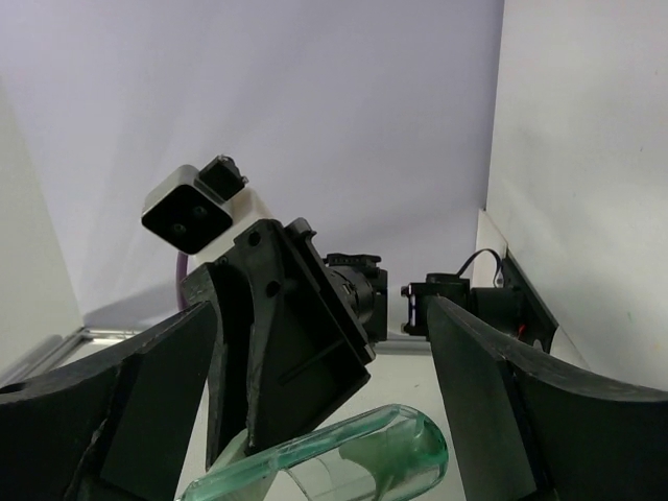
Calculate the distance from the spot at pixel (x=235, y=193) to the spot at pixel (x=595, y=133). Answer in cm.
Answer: 30.2
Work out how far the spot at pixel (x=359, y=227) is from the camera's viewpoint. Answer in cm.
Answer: 81.7
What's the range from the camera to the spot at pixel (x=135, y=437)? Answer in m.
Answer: 0.089
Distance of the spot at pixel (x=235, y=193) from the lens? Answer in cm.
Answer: 25.6
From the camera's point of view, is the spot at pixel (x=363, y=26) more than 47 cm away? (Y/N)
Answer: Y
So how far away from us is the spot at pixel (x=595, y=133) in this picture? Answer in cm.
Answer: 34.5
